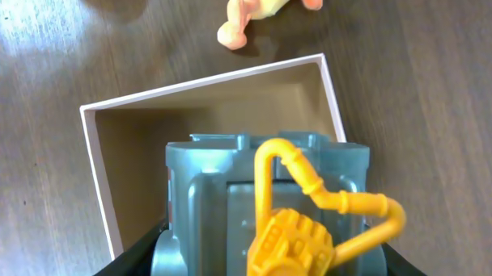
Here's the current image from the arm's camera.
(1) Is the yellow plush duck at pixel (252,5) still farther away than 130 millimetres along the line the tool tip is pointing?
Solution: Yes
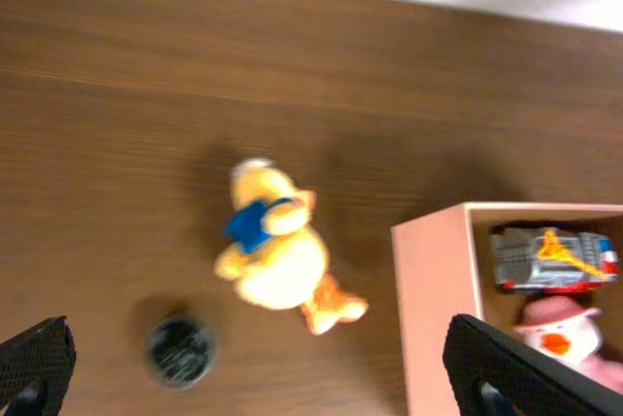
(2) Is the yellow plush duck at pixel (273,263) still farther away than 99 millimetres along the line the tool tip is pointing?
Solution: Yes
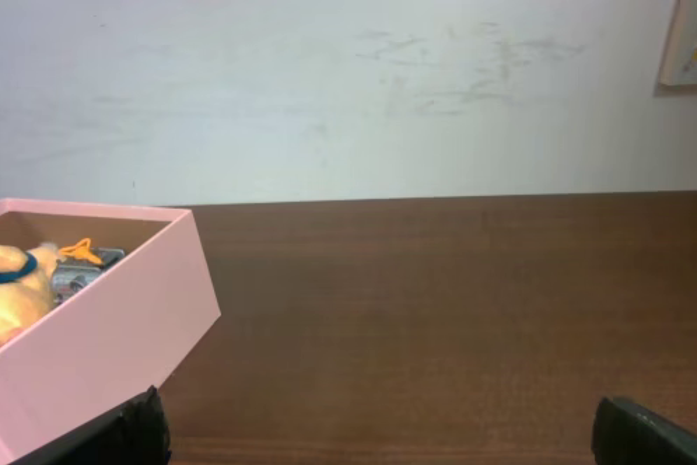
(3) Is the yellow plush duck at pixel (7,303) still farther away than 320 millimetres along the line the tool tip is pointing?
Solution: No
